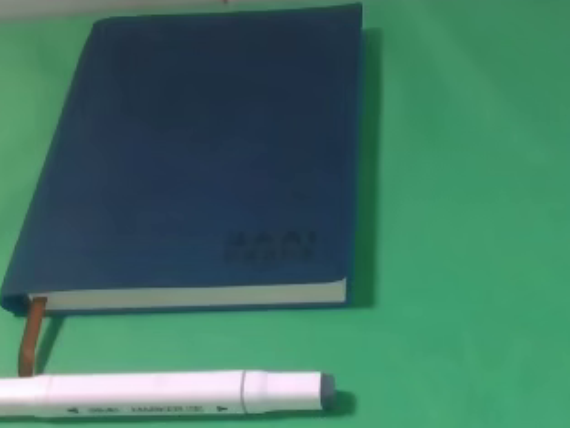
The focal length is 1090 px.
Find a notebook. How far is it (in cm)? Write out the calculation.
Location: (195, 190)
Edges: (44, 164), (357, 155)
Size in the image = √((357 − 44)² + (164 − 155)²) = 313 px
Actual size ≈ 15.8 cm
Depth = focal length × actual size / size in the image = 1090 × 15.8 / 313 = 55.0 cm
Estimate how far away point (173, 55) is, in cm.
61.0
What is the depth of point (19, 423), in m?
0.462
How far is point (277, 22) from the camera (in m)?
0.622
